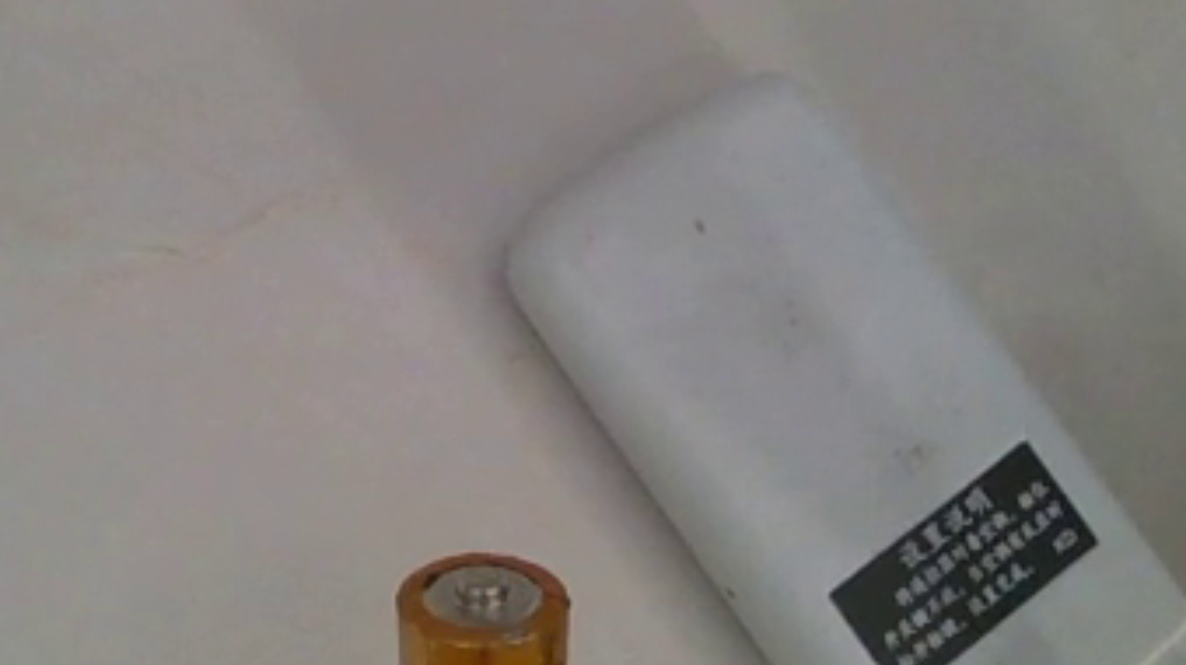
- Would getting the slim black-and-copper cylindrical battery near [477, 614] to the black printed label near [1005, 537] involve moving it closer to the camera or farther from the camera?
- Farther.
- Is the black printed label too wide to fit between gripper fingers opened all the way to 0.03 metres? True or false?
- False.
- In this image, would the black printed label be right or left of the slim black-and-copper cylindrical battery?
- Right.
